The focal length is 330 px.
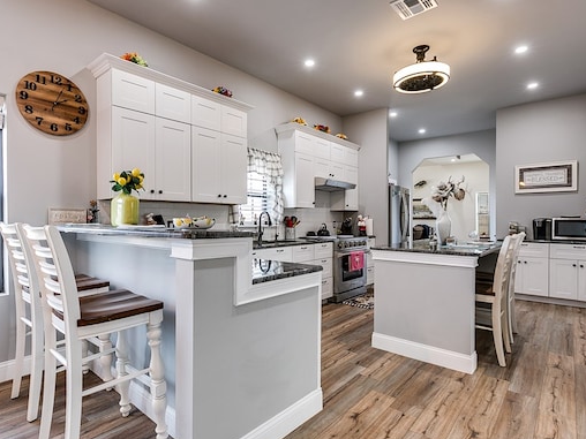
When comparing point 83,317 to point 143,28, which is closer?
point 83,317

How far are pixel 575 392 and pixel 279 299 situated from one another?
2317 millimetres

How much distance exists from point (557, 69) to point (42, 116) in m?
5.77

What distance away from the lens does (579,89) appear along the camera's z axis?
5077mm

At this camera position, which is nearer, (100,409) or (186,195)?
(100,409)

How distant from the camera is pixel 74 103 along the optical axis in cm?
277

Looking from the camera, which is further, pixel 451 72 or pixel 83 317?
pixel 451 72

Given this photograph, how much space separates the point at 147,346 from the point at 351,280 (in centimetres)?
359

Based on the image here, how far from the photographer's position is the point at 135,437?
5.93 ft

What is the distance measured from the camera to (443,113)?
628 centimetres

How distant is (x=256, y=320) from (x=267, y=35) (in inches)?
122

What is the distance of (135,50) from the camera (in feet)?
10.6

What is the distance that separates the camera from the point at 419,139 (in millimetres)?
8367

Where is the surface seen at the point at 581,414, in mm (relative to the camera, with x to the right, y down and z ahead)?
(1815, 1229, 2212)

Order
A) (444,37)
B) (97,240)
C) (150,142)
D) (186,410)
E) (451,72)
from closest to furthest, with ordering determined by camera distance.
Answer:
(186,410), (97,240), (150,142), (444,37), (451,72)

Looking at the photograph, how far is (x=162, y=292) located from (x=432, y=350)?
2302 mm

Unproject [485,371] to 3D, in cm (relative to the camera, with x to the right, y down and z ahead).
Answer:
(154, 123, 278)

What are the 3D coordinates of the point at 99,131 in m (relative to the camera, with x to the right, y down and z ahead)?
(-1.72, -0.78, 2.87)

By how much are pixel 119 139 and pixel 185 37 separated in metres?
1.50

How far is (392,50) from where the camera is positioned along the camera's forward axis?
12.8 ft

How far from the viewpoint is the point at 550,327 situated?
13.2 feet

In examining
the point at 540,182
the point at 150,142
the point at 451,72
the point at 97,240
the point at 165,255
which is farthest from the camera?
the point at 540,182

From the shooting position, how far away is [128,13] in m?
3.06
